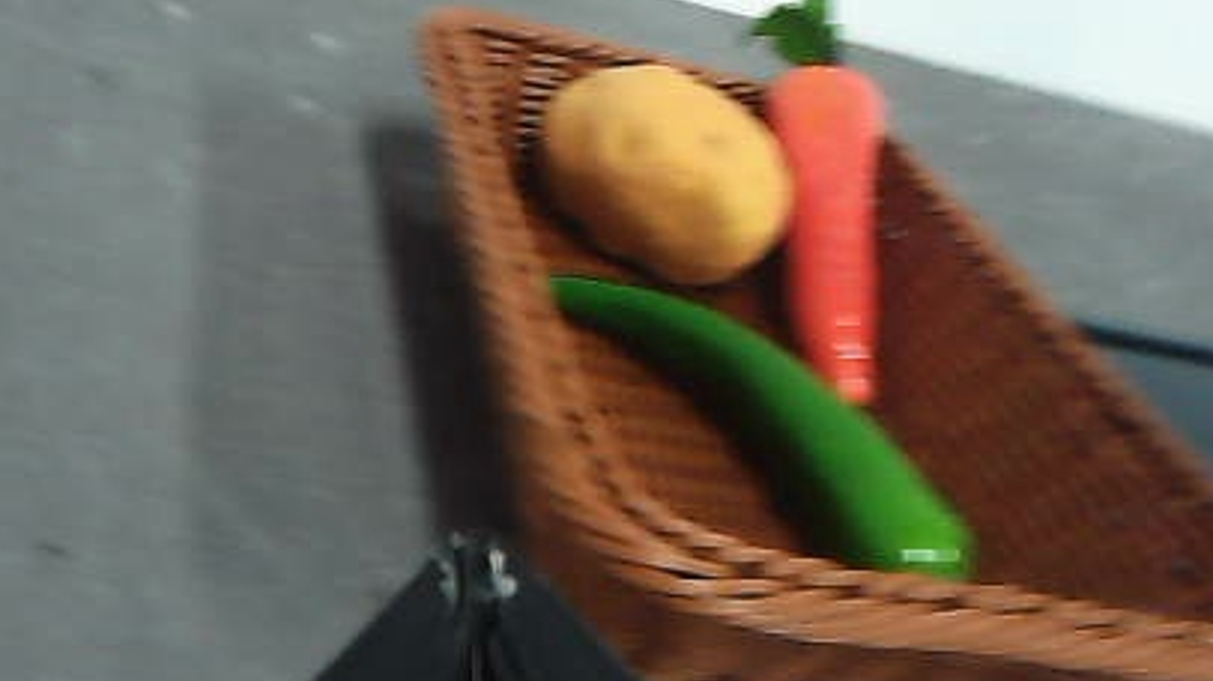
**Question:** Which side of centre, right or left, is the only one the part of the brown wicker basket at x=1172, y=625 is absent from? Answer in JSON.
**Answer:** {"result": "left"}

**Question:** If this picture were rotated 90 degrees counterclockwise, which of the round yellow-orange fruit at x=664, y=171 or the glossy dark-green pepper at x=769, y=422 would be further left? Answer in JSON.
**Answer:** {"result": "the round yellow-orange fruit"}

**Question:** For someone standing behind the camera and looking the same way, is the brown wicker basket at x=1172, y=625 to their left or right? Answer in JSON.
**Answer:** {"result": "right"}

